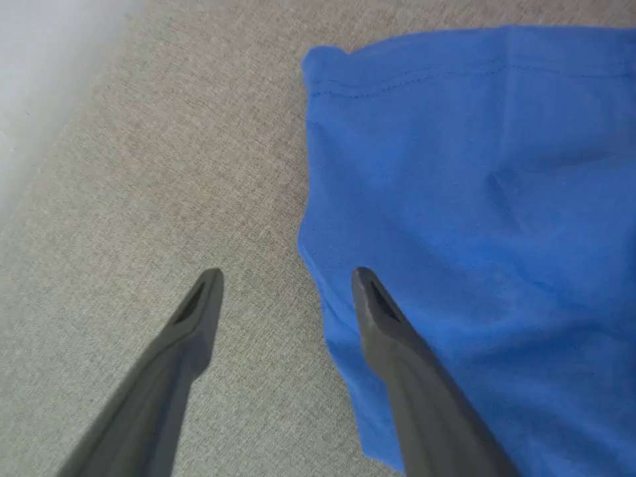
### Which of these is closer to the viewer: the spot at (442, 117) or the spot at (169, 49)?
the spot at (442, 117)

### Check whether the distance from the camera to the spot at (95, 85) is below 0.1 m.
nope

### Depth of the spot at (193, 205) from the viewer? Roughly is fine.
0.16 m

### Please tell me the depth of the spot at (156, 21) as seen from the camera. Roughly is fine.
0.17 m

